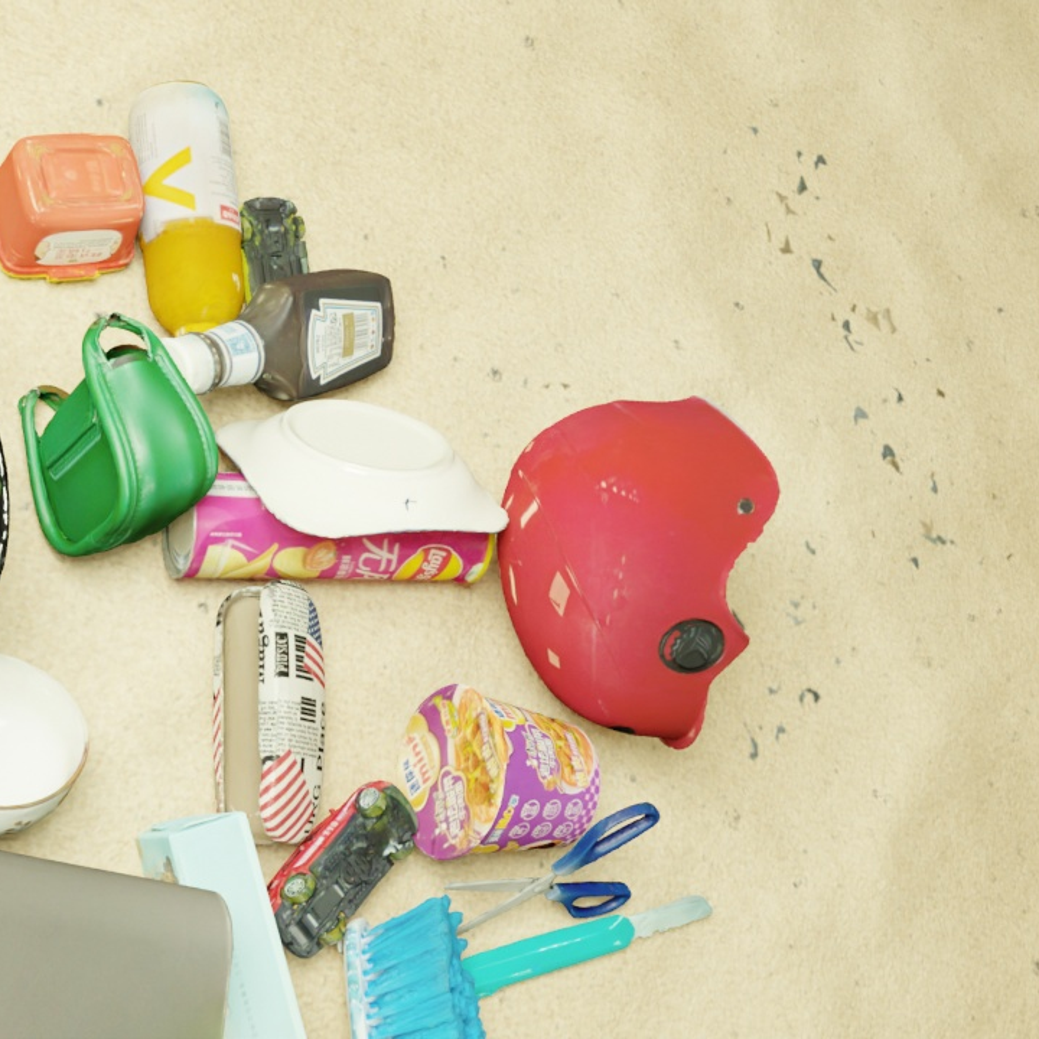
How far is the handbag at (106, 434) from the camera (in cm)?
78.6
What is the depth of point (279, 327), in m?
0.832
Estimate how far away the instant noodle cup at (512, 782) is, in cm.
86.0
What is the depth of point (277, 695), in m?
0.782
